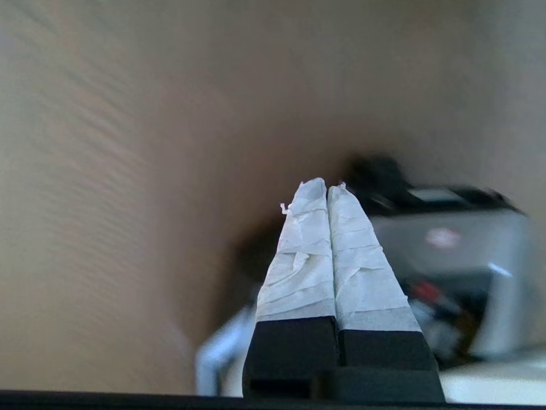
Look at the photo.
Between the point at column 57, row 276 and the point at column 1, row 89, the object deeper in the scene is the point at column 57, row 276.
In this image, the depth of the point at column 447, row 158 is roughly 76 centimetres.
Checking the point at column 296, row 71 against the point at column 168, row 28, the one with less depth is the point at column 168, row 28.
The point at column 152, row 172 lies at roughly 59 centimetres from the camera.
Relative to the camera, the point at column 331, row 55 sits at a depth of 59 centimetres.
